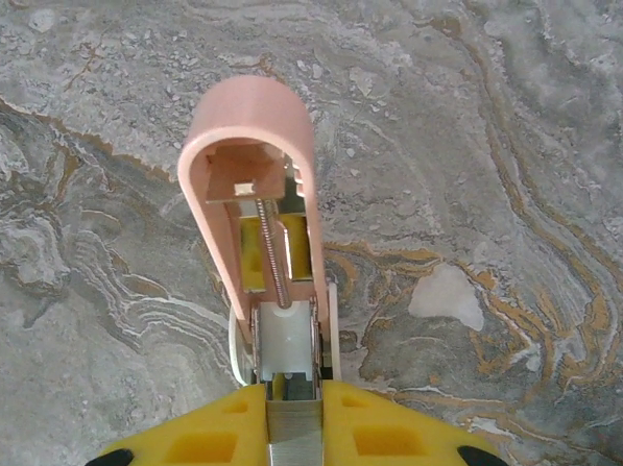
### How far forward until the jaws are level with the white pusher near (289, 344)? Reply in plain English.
Projected onto the approach axis, the distance from the fingertips to the white pusher near (289, 344) comes to 1.0 centimeters.

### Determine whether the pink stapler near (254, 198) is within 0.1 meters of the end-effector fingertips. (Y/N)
Y

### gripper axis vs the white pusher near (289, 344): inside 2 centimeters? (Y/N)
Y

